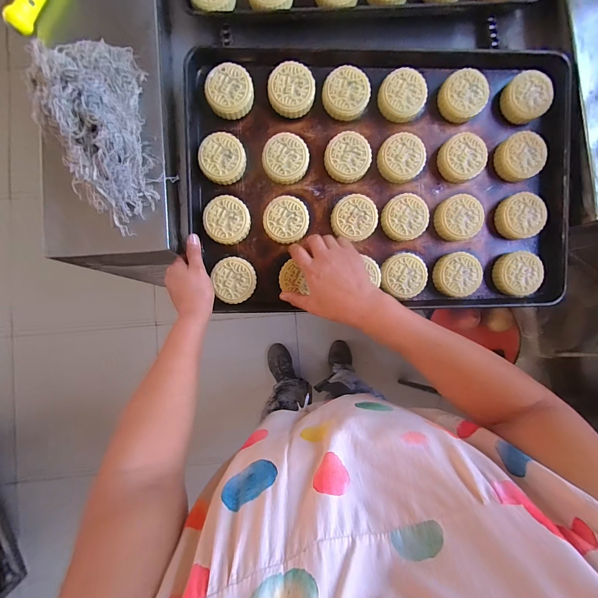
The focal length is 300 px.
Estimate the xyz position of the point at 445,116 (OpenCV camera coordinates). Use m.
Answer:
(0.236, -0.295, 0.489)

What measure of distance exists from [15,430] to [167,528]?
61.53 inches

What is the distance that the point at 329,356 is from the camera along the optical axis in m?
1.326

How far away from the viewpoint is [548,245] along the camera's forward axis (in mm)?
507

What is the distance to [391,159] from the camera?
47.5 cm

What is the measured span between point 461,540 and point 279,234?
15.79 inches

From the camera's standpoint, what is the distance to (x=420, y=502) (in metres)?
0.223

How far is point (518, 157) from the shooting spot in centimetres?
47.9

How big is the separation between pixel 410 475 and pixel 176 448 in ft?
0.761

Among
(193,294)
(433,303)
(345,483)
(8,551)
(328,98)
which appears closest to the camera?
(345,483)

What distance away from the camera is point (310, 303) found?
41.3cm

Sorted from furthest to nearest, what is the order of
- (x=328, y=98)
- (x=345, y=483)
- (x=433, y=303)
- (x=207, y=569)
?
(x=433, y=303), (x=328, y=98), (x=345, y=483), (x=207, y=569)

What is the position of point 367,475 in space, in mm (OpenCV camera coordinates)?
(57, 147, 252)

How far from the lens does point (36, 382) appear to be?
4.511 feet

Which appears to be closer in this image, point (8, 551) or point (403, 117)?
point (403, 117)

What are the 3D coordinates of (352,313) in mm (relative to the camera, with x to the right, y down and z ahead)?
(66, 18, 372)

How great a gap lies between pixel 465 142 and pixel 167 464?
0.595 m

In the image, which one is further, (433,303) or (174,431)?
(433,303)

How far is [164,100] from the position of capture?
468mm

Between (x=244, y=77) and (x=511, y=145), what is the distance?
42.7cm

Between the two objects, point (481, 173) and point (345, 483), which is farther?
point (481, 173)

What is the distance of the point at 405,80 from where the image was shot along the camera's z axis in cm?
46.5

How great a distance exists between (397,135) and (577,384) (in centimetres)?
136.7
